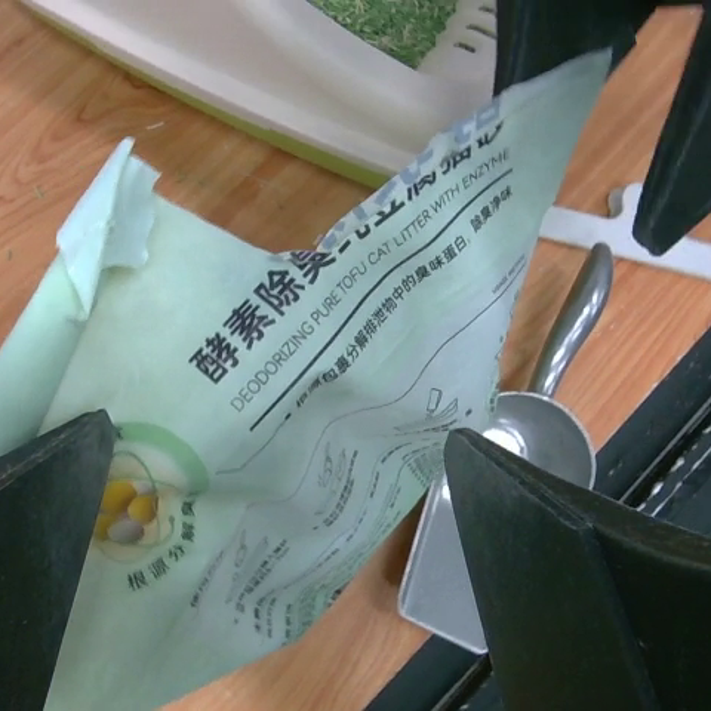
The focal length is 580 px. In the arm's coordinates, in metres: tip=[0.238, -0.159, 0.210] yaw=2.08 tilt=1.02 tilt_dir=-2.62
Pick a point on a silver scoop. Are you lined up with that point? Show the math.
Silver scoop: at (531, 425)
Where the gripper would land if lowered vertically: (277, 434)
Offset right in the image ~ 0.139 m
Offset up in the image ~ 0.013 m
Image right, in the arm's axes = (cos(yaw), sin(yaw)) = (cos(2.08), sin(2.08)) = (-0.487, 0.873)
Image up, in the arm's axes = (-sin(yaw), cos(yaw)) = (-0.873, -0.487)
Move = offset right * image right + offset up * image up = 0.139 * (-0.487, 0.873) + 0.013 * (-0.873, -0.487) = (-0.079, 0.115) m
Target = tip + move = (0.238, -0.159) + (-0.079, 0.115) = (0.159, -0.044) m
Distance to move = sqrt((-0.079)**2 + 0.115**2) = 0.140 m
Lined up (within 0.02 m)? 0.140 >= 0.02, so no
